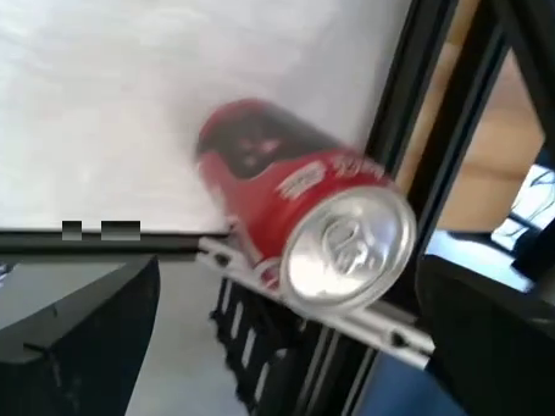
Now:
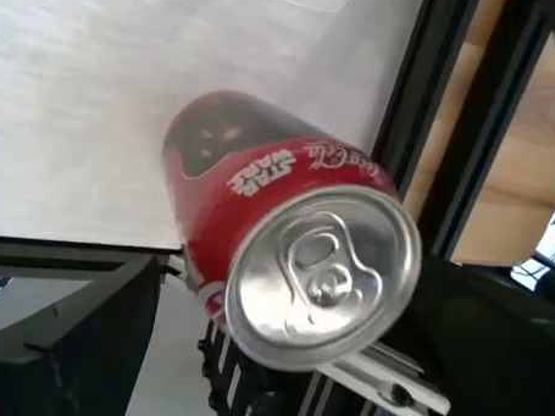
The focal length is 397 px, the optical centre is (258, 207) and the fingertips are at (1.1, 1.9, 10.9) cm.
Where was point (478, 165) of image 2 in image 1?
[455, 153]
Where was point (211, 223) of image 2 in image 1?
[267, 217]
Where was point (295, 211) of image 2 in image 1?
[327, 208]
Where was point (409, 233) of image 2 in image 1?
[406, 220]
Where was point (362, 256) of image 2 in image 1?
[372, 238]
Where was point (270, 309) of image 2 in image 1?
[310, 275]
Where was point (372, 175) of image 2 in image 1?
[378, 177]
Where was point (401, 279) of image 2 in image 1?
[399, 253]
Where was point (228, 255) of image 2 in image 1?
[282, 241]
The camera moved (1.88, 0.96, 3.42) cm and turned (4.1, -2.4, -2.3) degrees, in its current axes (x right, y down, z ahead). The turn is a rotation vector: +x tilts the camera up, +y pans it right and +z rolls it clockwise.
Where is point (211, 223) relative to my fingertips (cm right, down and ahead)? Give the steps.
In image 1: (267, 217)
Lens distortion: small
Corrected for the turn = (267, 217) rotated by (-4.1, 2.4, 2.3) degrees = (283, 246)
Parallax in x = 283 - 211 = 72 px
Pixels from centre = 283 - 258 = 25 px
Depth = (focal length · move right - pixels from centre · move ahead) / parallax = (397 · 1.88 - 25 · 3.42) / 72 = (746.36 - 85.5) / 72 = 660.86 / 72 = 9.2 cm
Right of the camera = (x - centre x) · depth / focal length = (211 - 258) · 9.2 / 397 = -1.1 cm
Down from the camera = (y - centre y) · depth / focal length = (223 - 207) · 9.2 / 397 = 0.4 cm
From the fingertips = (right, down, depth) - fingertips = (-1.1, 0.4, 9.2) - (1.1, 1.9, 10.9) = (-2.2, -1.5, -1.7) cm
Between the fingers? no
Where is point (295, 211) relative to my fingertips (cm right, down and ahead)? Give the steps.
In image 1: (327, 208)
Lens distortion: small
Corrected for the turn = (327, 208) rotated by (-4.1, 2.4, 2.3) degrees = (344, 240)
Parallax in x = 344 - 295 = 49 px
Pixels from centre = 344 - 258 = 86 px
Depth = (focal length · move right - pixels from centre · move ahead) / parallax = (397 · 1.88 - 86 · 3.42) / 49 = (746.36 - 294.12) / 49 = 452.24 / 49 = 9.2 cm
Right of the camera = (x - centre x) · depth / focal length = (295 - 258) · 9.2 / 397 = 0.9 cm
Down from the camera = (y - centre y) · depth / focal length = (211 - 207) · 9.2 / 397 = 0.1 cm
From the fingertips = (right, down, depth) - fingertips = (0.9, 0.1, 9.2) - (1.1, 1.9, 10.9) = (-0.2, -1.8, -1.7) cm
Between the fingers? no
